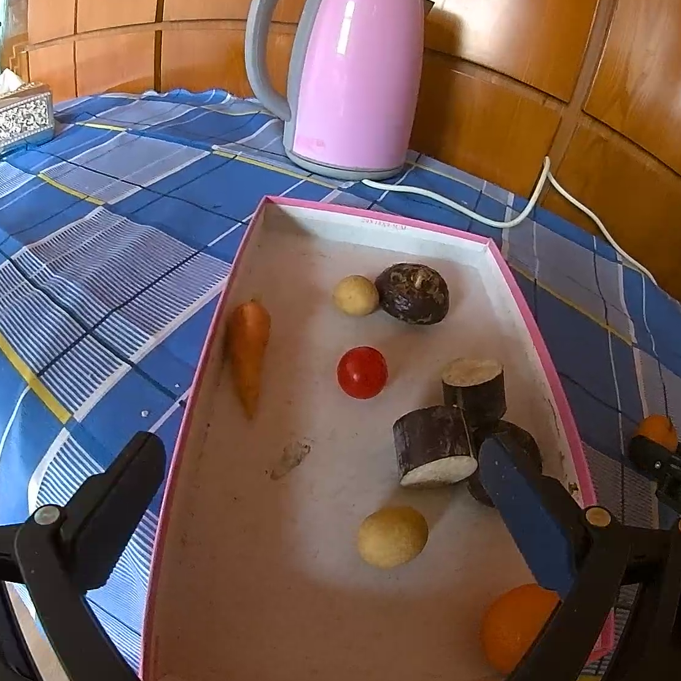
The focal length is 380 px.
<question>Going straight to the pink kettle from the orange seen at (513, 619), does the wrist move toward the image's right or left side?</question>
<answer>left</answer>
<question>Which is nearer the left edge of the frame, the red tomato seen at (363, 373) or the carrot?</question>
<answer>the carrot</answer>
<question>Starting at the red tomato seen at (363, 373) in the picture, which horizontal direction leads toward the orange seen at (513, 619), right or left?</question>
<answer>right</answer>
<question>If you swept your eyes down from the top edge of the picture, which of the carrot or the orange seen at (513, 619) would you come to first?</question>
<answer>the carrot</answer>
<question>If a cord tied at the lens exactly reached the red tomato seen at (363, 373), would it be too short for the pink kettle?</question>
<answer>yes</answer>
